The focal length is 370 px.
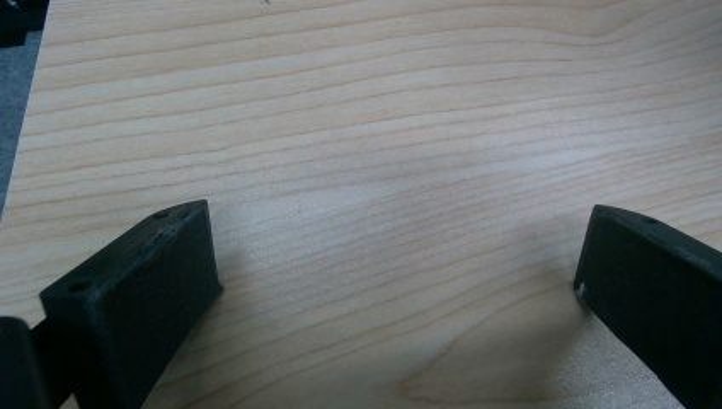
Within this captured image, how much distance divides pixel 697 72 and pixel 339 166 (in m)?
0.134

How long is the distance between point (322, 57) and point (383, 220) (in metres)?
0.068

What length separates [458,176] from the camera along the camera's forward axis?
0.115 m

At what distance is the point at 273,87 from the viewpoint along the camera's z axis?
0.129m

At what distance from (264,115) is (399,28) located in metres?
0.063

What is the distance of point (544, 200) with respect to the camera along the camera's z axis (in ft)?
0.366

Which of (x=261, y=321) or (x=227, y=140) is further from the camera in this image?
(x=227, y=140)

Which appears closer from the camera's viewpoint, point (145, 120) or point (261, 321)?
point (261, 321)

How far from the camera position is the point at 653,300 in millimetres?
67

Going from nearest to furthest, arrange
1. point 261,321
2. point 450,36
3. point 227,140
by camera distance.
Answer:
point 261,321 → point 227,140 → point 450,36

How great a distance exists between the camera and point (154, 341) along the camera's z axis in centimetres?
6.4

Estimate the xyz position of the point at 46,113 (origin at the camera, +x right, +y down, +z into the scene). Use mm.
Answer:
(-106, -31, 123)

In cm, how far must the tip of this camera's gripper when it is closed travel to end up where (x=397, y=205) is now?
0.8

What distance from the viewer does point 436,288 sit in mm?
100

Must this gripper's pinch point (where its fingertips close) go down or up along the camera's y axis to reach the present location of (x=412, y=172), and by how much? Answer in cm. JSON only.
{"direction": "up", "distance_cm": 1.7}

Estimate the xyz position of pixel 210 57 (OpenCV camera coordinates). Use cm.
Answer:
(-5.5, -5.4, 13.5)

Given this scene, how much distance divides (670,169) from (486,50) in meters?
0.072

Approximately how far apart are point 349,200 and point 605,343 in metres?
0.078

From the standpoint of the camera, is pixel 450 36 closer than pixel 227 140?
No

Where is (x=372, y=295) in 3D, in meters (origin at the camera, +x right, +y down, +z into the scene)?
(0.003, 0.024, 0.099)

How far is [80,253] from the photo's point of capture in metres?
0.104

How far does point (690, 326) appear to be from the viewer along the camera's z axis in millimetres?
61

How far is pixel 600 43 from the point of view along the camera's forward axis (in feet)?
0.455

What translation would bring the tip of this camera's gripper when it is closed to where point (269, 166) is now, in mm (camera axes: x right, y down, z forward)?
(-38, -20, 2)

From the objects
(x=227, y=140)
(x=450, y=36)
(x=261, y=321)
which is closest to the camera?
(x=261, y=321)

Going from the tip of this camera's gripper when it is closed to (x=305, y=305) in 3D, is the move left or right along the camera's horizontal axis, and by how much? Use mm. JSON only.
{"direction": "left", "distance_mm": 24}

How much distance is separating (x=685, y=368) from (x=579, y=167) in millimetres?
68
